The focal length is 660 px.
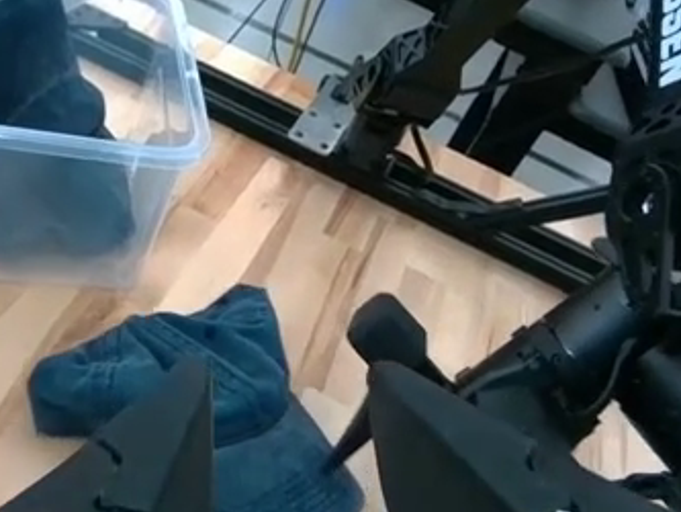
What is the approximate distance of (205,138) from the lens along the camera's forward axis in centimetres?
43.5

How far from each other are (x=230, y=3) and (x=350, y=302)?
8.790 feet

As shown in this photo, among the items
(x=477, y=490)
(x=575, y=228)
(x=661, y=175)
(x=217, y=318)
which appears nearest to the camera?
(x=477, y=490)

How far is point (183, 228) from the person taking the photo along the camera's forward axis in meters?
0.581

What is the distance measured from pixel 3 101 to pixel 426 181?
1.487ft

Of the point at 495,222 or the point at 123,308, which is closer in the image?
the point at 123,308

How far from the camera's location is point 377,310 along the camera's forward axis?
0.369 metres

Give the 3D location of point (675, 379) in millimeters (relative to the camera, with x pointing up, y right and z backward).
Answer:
(-55, 145, -313)

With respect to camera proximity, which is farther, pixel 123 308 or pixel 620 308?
pixel 123 308

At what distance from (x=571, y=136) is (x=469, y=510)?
977 millimetres

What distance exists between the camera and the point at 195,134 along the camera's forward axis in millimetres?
433

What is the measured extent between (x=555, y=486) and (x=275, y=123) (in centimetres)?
70.0

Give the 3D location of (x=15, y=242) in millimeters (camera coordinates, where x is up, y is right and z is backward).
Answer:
(10, -234, -447)

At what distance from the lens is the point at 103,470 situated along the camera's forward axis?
65mm

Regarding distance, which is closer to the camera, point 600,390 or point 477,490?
point 477,490

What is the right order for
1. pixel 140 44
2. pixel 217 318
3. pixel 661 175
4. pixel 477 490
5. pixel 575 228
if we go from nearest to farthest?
pixel 477 490 → pixel 661 175 → pixel 217 318 → pixel 140 44 → pixel 575 228

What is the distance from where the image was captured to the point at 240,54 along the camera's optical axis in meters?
0.847

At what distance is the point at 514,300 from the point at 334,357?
0.773 feet

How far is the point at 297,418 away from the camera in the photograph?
0.425 meters

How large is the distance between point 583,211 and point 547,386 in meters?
0.373

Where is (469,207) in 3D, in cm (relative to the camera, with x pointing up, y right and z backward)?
(5.0, 13.2, -72.7)

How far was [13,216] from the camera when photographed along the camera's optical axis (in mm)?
424

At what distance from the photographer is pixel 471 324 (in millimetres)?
641
